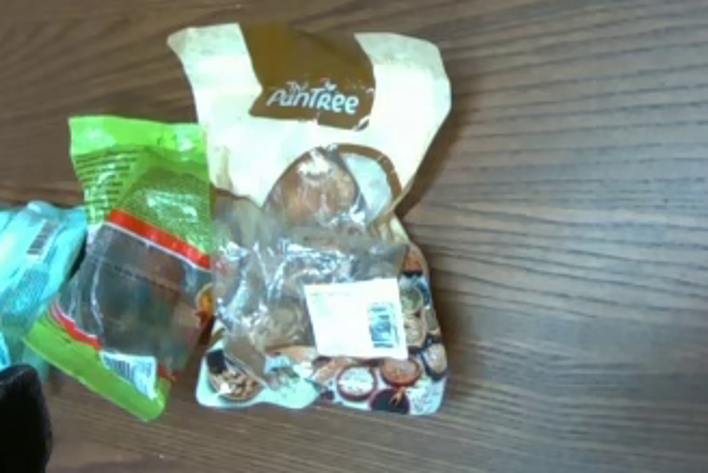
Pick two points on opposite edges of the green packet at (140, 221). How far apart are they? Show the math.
Physical size ≈ 15.9 cm
Opposite edges: (103, 394), (162, 124)
Size in the image = √((162 − 103)² + (394 − 124)²) = 276 px
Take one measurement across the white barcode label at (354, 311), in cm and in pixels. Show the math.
Physical size ≈ 3.8 cm
Opposite edges: (352, 284), (359, 357)
Size in the image = √((359 − 352)² + (357 − 284)²) = 73 px
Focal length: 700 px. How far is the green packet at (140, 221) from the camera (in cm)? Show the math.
Distance = focal length × physical size / size in the image = 700 × 15.9 / 276 = 40.3 cm
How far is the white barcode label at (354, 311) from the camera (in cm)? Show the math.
Distance = focal length × physical size / size in the image = 700 × 3.8 / 73 = 36.4 cm
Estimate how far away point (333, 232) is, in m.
0.36
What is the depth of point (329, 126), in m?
0.38
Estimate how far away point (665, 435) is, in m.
0.32
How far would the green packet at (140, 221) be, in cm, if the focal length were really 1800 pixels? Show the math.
Distance = focal length × physical size / size in the image = 1800 × 15.9 / 276 = 103.7 cm
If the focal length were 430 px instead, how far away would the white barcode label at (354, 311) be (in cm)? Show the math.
Distance = focal length × physical size / size in the image = 430 × 3.8 / 73 = 22.4 cm
